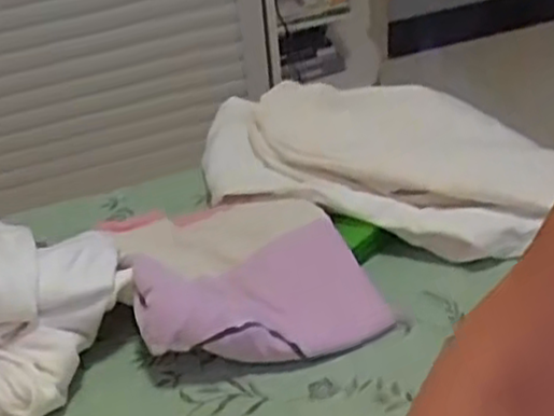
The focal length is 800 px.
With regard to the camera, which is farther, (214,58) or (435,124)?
(214,58)

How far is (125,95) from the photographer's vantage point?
179.9cm

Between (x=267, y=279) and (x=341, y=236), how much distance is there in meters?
0.119

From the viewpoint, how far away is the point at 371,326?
0.907 meters

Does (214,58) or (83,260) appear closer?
(83,260)

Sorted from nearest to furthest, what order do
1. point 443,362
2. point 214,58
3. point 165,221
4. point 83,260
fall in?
point 443,362
point 83,260
point 165,221
point 214,58

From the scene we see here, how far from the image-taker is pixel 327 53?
7.925 feet

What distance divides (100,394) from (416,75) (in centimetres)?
210.9

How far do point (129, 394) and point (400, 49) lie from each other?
2188 mm

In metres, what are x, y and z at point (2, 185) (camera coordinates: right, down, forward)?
(-0.623, -0.049, 1.798)

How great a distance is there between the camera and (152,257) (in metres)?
0.944

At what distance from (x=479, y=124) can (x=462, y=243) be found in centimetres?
17.2

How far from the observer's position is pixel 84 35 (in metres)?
1.740

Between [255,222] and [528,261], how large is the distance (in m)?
0.682

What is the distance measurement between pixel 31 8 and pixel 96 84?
201mm

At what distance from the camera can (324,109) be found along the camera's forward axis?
114.1 cm

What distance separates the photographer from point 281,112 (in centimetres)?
115.8

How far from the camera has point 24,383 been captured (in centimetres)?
81.3

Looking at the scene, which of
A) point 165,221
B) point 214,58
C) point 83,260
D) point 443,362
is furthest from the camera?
point 214,58

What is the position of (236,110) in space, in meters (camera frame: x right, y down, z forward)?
(-0.063, -0.147, 1.238)

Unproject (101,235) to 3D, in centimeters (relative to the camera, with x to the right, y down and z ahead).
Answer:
(-20.7, 3.3, 93.3)

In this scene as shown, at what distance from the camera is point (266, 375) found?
2.839 feet
